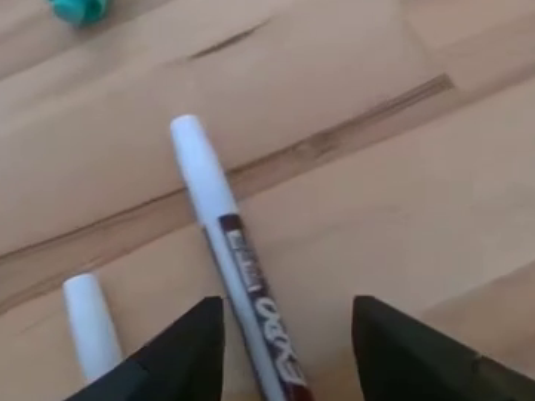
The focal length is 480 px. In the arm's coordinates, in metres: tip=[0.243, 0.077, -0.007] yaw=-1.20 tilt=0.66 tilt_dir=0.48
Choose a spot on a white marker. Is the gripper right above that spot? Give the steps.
White marker: at (248, 296)
Where the gripper would land: (292, 324)
Error right in the image ≈ -0.011 m
Error up in the image ≈ 0.005 m
Image right, in the arm's axes = (cos(yaw), sin(yaw)) = (cos(-1.20), sin(-1.20)) = (0.362, -0.932)
Image up, in the arm's axes = (-sin(yaw), cos(yaw)) = (0.932, 0.362)
Move = error right × image right + error up × image up = -0.011 × (0.362, -0.932) + 0.005 × (0.932, 0.362) = (0.001, 0.012) m
Goal = tip + move = (0.243, 0.077) + (0.001, 0.012) = (0.244, 0.089) m
Length of the move = √(0.001² + 0.012²) = 0.012 m
Lined up (within 0.02 m)? 0.012 < 0.02, so yes
